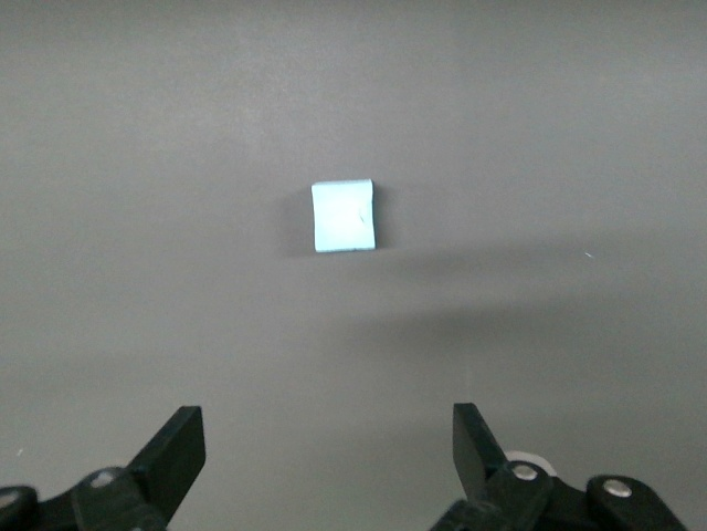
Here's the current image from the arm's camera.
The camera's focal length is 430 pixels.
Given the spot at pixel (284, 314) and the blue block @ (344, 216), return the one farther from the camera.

spot at pixel (284, 314)

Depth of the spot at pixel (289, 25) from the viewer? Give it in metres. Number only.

0.42

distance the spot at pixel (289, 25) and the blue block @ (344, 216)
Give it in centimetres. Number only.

19

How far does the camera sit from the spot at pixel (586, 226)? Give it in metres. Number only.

0.45

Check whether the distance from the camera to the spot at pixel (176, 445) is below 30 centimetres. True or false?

True.

